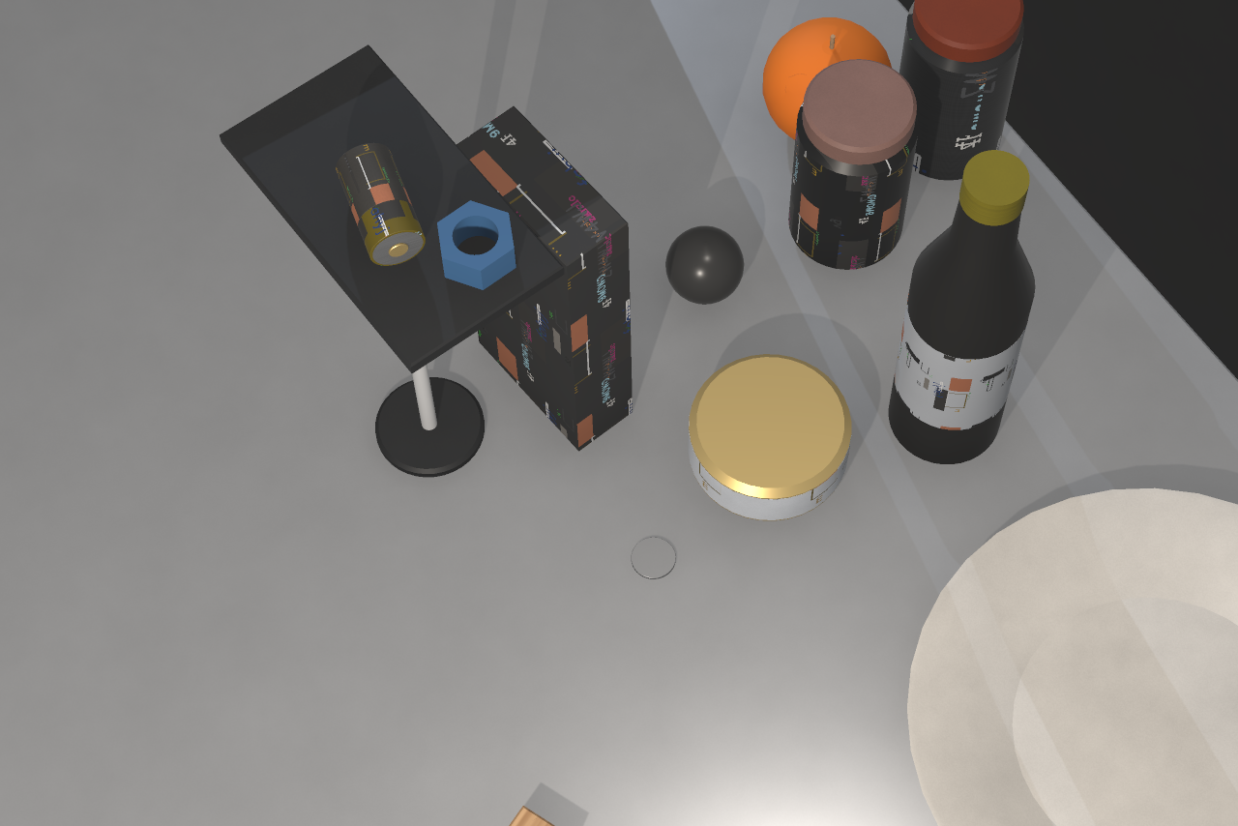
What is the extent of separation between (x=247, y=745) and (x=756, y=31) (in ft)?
1.687

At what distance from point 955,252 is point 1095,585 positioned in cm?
21.4

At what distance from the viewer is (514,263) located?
1.088m

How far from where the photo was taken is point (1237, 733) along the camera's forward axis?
4.010 feet

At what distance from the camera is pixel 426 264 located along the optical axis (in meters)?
1.094

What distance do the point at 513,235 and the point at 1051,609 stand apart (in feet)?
1.173

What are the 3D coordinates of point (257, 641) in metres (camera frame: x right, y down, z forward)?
(-0.186, 0.118, 1.258)

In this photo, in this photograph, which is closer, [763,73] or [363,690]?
[363,690]

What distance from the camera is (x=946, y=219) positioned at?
4.495 feet

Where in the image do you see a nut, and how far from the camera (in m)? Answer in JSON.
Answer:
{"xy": [473, 225], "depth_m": 1.093}

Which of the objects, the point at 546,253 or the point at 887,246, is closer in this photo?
the point at 546,253

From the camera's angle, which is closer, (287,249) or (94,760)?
(94,760)

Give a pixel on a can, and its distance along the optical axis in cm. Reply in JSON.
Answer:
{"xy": [769, 437], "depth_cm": 126.9}

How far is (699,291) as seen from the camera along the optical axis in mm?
1319

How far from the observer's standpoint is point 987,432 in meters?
1.281

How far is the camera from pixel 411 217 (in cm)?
108.0

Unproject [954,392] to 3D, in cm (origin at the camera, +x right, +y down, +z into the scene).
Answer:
(16.8, -1.0, 122.8)

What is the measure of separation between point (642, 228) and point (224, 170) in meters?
0.241

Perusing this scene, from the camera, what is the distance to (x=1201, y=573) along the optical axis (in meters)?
1.258
